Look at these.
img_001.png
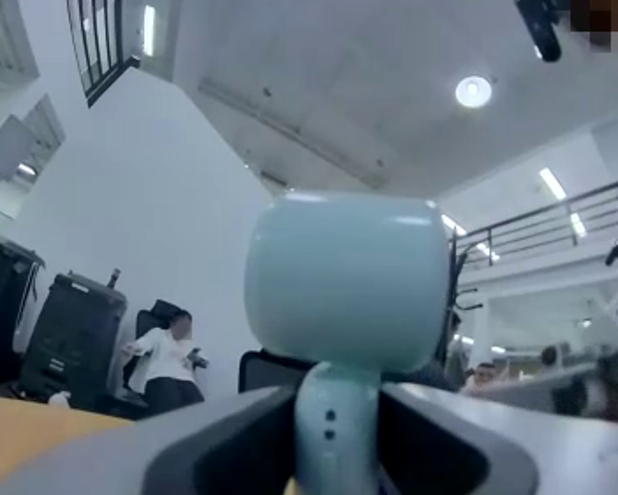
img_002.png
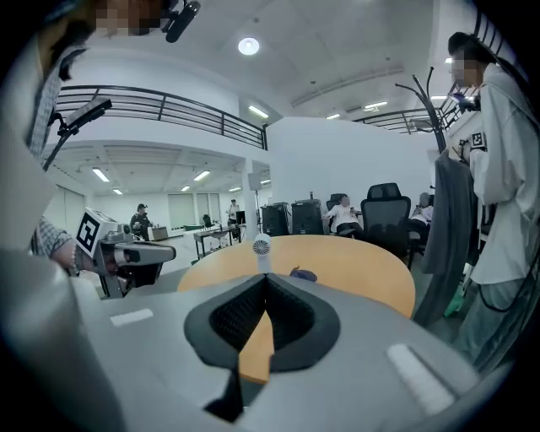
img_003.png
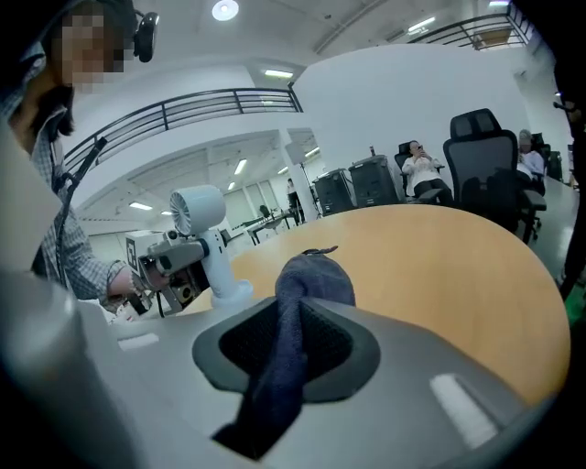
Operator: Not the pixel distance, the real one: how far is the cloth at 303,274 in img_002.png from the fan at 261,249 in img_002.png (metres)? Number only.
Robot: 0.15
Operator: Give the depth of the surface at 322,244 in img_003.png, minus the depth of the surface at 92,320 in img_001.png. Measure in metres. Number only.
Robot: -1.00
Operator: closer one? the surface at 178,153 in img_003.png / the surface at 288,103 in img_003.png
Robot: surface at 178,153 in img_003.png
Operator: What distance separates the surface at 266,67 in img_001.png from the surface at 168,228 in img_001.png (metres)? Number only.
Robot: 4.05
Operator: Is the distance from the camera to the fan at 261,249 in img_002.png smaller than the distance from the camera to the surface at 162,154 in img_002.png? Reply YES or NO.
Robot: YES
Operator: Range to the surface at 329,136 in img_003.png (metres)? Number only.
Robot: 2.52
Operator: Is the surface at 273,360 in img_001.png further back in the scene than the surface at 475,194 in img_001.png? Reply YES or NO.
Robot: NO
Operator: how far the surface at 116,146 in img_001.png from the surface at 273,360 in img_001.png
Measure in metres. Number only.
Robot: 2.69
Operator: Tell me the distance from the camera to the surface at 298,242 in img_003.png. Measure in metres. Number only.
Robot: 0.60
